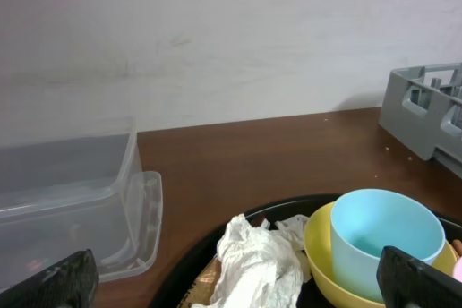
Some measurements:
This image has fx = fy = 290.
Input: What advance is still needed to bring the fingertips level with the black tray @ 303,205? No need to be exact.
Output: Roughly 22 cm.
Input: How far apart sideways are the gripper tips and the black tray @ 303,205, and in what direction? No need to be exact.
Output: Right 8 cm.
